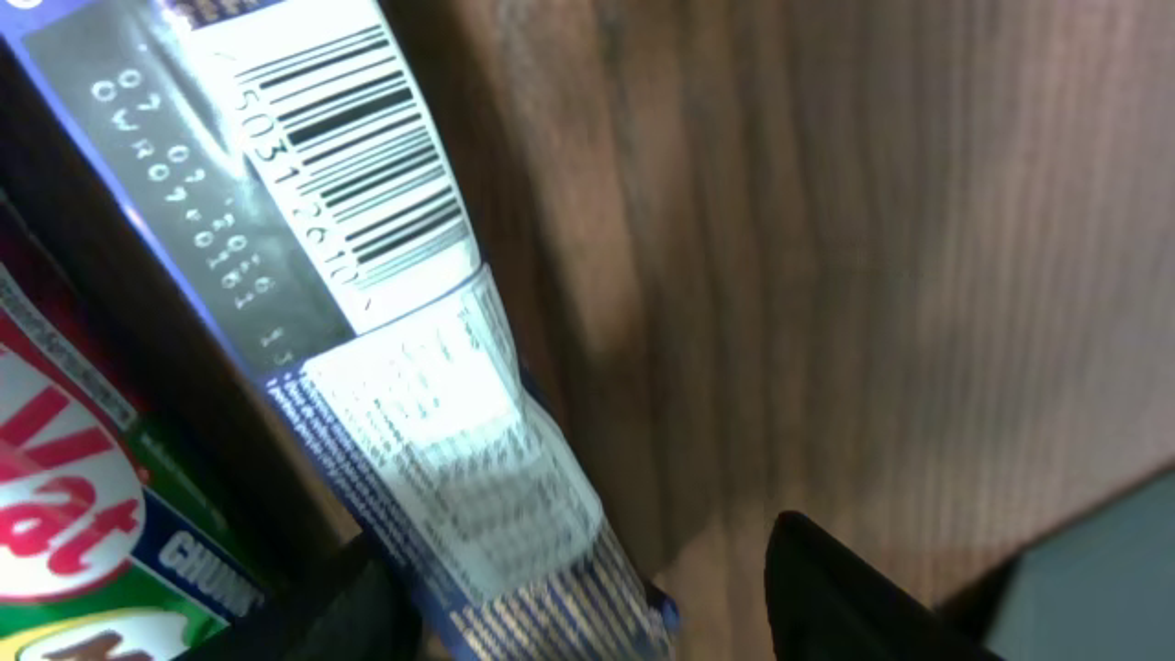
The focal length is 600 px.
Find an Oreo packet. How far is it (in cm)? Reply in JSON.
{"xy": [239, 103], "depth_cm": 5.3}
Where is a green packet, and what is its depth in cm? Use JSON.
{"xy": [129, 584], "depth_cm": 6.6}
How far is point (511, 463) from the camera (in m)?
0.075
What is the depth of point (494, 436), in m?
0.073
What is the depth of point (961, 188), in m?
0.111
